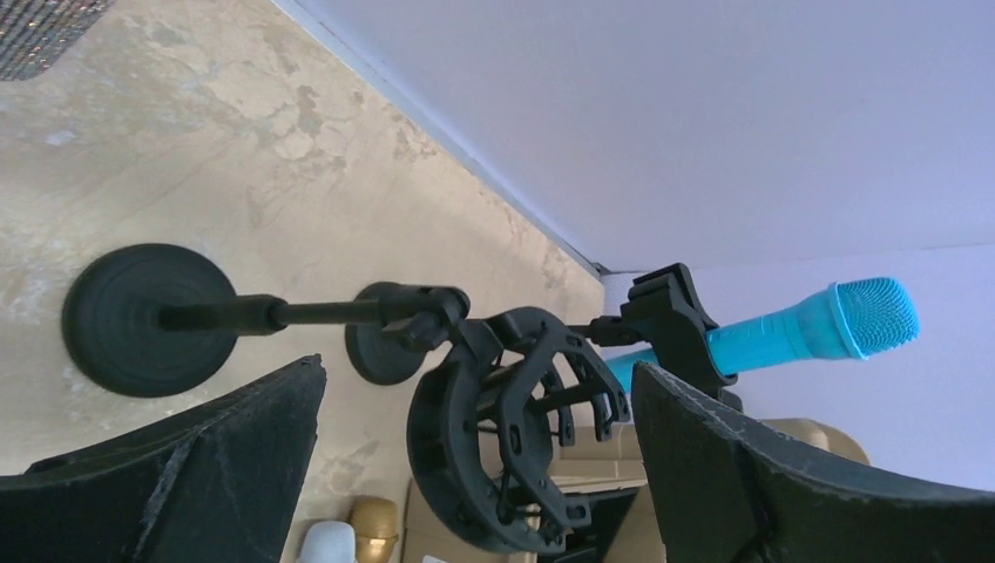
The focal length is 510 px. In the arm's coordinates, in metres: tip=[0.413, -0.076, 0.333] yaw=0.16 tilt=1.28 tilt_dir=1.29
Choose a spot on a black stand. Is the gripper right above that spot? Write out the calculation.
Black stand: pixel (156, 317)
Where the gripper would land: (80, 378)
Offset right in the picture ≈ 0.031 m
Offset up in the picture ≈ 0.043 m
Picture right, in the arm's axes = (cos(yaw), sin(yaw)) = (cos(0.16), sin(0.16)) = (0.987, 0.159)
Picture up, in the arm's axes = (-sin(yaw), cos(yaw)) = (-0.159, 0.987)
Move = offset right × picture right + offset up × picture up = 0.031 × (0.987, 0.159) + 0.043 × (-0.159, 0.987) = (0.024, 0.047) m
Goal = tip + move = (0.413, -0.076) + (0.024, 0.047) = (0.437, -0.029) m
Distance to move = √(0.024² + 0.047²) = 0.053 m
Lined up (within 0.02 m)? 0.053 ≥ 0.02, so no
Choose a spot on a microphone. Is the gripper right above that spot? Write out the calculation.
Microphone: pixel (854, 321)
Where the gripper would land: (80, 378)
Offset right in the picture ≈ 0.235 m
Offset up in the picture ≈ 0.034 m
Picture right, in the arm's axes = (cos(yaw), sin(yaw)) = (cos(0.16), sin(0.16)) = (0.987, 0.159)
Picture up, in the arm's axes = (-sin(yaw), cos(yaw)) = (-0.159, 0.987)
Move = offset right × picture right + offset up × picture up = 0.235 × (0.987, 0.159) + 0.034 × (-0.159, 0.987) = (0.227, 0.071) m
Goal = tip + move = (0.413, -0.076) + (0.227, 0.071) = (0.640, -0.005) m
Distance to move = √(0.227² + 0.071²) = 0.238 m
Lined up (within 0.02 m)? 0.238 ≥ 0.02, so no
